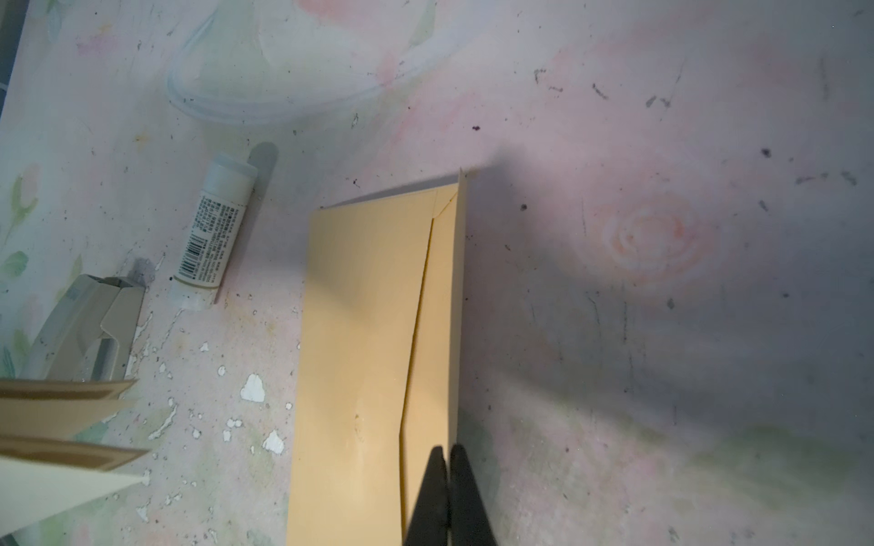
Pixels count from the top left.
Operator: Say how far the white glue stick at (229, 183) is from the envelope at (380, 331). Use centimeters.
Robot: About 13.6 cm
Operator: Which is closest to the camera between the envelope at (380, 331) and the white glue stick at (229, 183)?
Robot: The envelope
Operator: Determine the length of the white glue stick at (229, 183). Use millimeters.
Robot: About 95 mm
